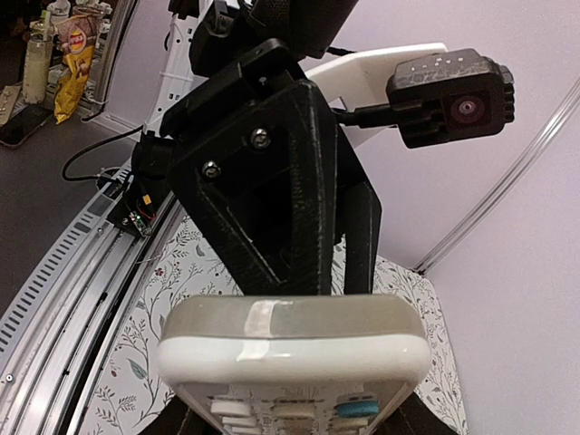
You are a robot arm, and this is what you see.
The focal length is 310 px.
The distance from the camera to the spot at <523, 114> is 60 cm.
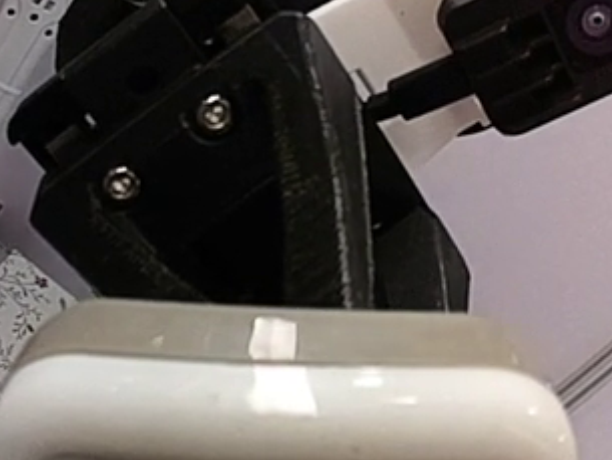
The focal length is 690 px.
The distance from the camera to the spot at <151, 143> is 12 cm.
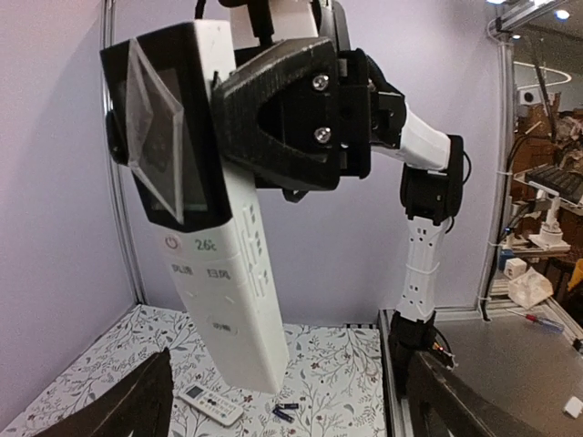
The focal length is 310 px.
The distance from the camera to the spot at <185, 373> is 59 cm.
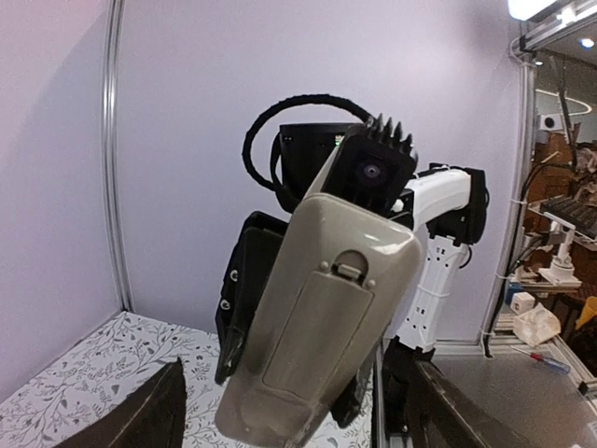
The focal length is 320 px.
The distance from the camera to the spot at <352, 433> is 47 cm.
